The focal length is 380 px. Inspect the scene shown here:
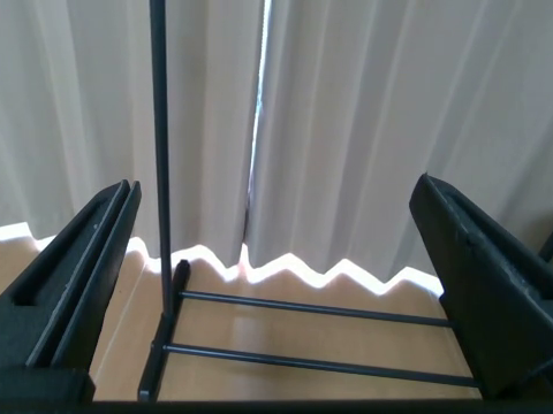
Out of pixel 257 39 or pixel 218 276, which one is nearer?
pixel 257 39

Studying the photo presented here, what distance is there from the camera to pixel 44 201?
99.5 cm

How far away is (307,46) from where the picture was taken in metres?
0.765

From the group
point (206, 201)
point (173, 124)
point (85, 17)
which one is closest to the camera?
point (85, 17)

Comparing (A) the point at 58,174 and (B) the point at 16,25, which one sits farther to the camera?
(A) the point at 58,174

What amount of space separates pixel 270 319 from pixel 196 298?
0.199m

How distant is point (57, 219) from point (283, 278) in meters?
0.676

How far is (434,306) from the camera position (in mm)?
1060

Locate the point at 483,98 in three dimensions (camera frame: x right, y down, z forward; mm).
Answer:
(430, -229, 824)

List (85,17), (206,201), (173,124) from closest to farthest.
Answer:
(85,17), (173,124), (206,201)

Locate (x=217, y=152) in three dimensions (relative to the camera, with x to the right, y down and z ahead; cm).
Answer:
(-14.8, -13.4, 91.3)

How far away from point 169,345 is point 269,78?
62.4cm

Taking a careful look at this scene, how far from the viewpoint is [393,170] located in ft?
2.996

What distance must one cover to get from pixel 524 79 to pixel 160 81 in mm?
714

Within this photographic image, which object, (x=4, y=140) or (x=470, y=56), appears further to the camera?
(x=4, y=140)

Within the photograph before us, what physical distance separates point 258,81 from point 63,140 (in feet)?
1.712

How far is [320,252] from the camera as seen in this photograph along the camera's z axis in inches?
41.40

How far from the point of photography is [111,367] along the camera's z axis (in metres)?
0.787

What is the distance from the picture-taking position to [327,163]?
35.67 inches

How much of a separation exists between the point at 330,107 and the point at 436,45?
230 mm

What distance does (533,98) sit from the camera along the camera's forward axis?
0.809 meters

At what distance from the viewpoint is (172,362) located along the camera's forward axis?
819 mm

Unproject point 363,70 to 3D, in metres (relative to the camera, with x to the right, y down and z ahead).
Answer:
(0.170, -0.272, 0.763)
